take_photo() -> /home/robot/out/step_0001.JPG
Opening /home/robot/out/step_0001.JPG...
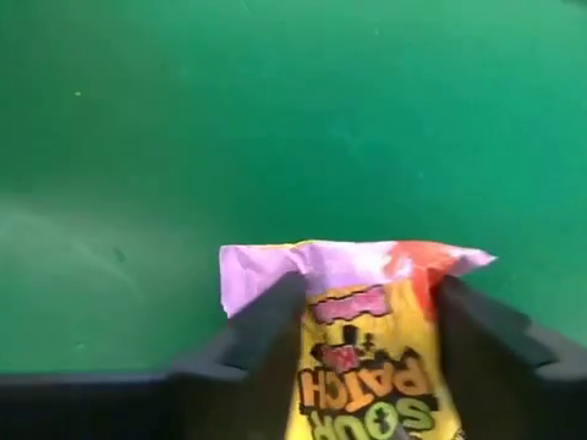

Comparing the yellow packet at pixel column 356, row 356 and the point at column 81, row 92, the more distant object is the point at column 81, row 92.
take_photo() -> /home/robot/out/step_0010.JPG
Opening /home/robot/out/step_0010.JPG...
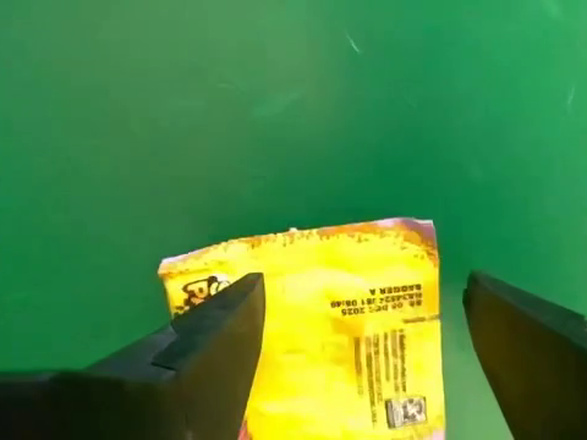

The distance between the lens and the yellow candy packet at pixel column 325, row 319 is 4 in.
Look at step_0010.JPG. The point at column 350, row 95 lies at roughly 4 in from the camera.
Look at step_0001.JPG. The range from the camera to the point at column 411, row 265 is 4 in.
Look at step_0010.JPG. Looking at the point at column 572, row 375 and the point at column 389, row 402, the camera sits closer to the point at column 572, row 375.
